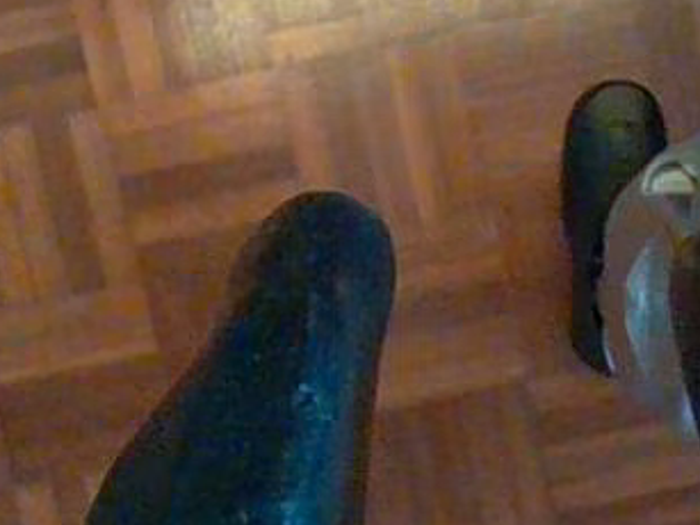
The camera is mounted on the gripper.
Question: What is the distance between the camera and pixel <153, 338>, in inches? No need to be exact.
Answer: Around 26 in.

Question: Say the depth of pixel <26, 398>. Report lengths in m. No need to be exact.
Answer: I'd say 0.69 m.

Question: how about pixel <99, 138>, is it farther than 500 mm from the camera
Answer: Yes

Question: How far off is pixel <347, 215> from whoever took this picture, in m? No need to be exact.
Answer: 0.10 m from the camera.

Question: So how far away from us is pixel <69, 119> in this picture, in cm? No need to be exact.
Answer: 65 cm from the camera.

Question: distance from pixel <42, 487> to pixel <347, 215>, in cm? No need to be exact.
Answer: I get 66 cm.

